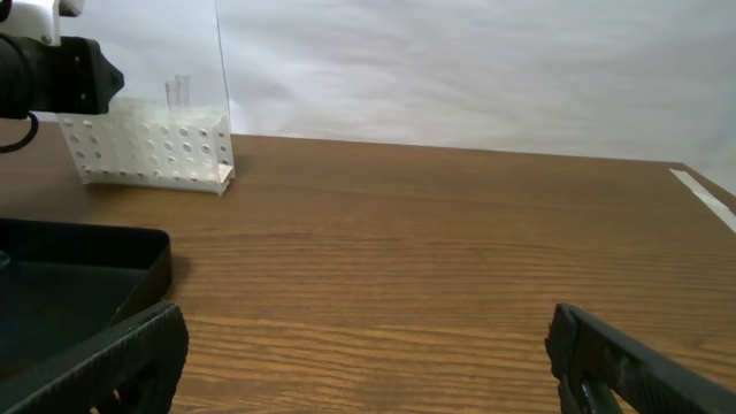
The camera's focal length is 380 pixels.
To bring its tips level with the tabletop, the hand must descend 0.170 m.
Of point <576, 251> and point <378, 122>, point <576, 251> is lower.
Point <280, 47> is 0.141 m above the tabletop.
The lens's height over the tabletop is 0.250 m.
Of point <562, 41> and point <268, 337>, point <562, 41> is higher.
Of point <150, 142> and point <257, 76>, point <257, 76> is higher.
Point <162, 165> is 0.032 m above the tabletop.
